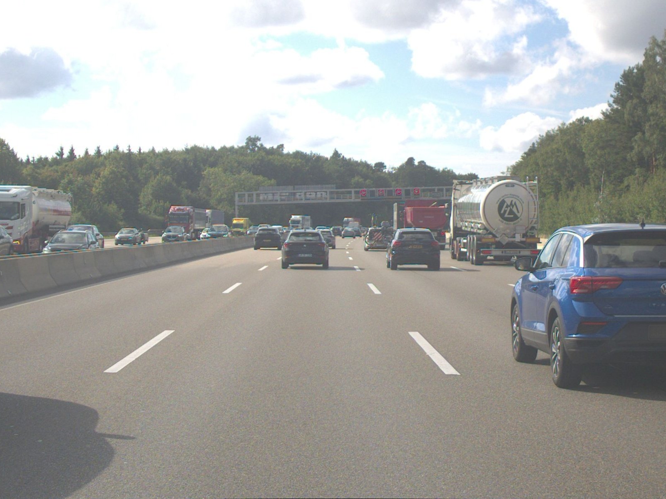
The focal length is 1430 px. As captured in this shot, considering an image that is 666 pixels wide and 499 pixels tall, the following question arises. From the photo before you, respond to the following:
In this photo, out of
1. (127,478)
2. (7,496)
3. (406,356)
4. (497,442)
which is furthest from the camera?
(406,356)

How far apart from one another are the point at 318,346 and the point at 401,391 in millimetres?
4911

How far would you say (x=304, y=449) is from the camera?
9856 millimetres

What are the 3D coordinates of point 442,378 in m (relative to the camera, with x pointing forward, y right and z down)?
(14.35, 1.10, 1.29)

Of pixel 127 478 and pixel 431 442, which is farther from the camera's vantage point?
pixel 431 442

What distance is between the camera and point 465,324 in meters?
22.2

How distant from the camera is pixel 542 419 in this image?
11.4 m

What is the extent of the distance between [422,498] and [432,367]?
7.31 metres

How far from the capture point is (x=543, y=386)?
13.7 meters

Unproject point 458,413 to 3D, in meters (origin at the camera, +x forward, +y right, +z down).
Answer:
(11.72, 1.03, 1.34)

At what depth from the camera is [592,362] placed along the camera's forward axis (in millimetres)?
12103

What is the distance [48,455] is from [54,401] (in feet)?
9.68

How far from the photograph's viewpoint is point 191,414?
11.7 metres

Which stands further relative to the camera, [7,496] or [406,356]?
[406,356]

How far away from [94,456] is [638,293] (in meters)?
4.63

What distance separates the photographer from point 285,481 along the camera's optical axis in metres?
8.65

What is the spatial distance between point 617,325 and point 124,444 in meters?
4.12

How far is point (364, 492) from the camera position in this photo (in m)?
8.33

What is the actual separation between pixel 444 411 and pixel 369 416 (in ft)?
2.39

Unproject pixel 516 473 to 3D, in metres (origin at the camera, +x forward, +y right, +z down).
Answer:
(8.93, 1.15, 1.39)

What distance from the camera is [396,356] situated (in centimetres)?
1668

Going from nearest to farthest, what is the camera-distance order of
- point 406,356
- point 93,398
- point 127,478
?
1. point 127,478
2. point 93,398
3. point 406,356

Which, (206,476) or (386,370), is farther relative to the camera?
(386,370)
